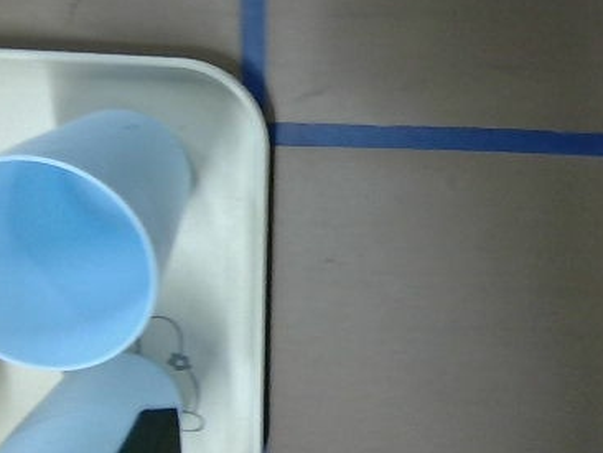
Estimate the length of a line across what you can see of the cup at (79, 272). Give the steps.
Physical size ≈ 7.4 cm
Endpoints: (23, 144), (116, 355)
Apparent size = √((116 - 23)² + (355 - 144)²) = 231 px
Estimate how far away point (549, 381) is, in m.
0.35
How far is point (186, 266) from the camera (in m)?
0.33
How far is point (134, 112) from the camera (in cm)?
30.7
